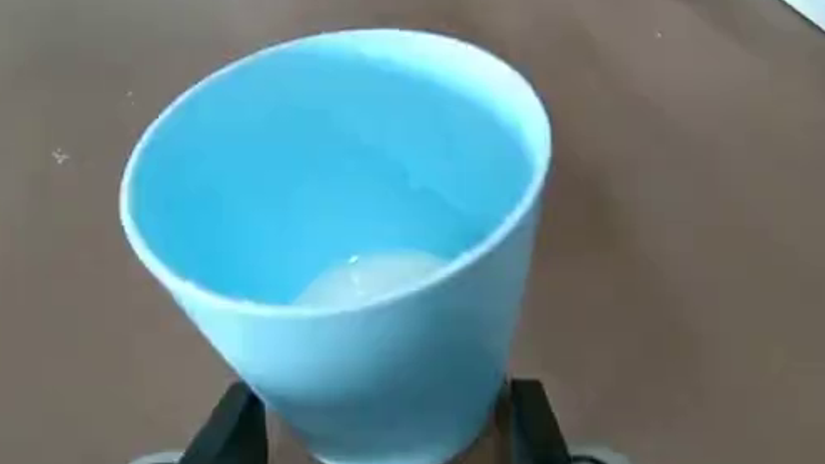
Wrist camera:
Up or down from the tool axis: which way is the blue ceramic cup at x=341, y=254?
up
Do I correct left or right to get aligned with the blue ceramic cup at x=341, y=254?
left
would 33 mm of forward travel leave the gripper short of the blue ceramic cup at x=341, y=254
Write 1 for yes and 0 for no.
0
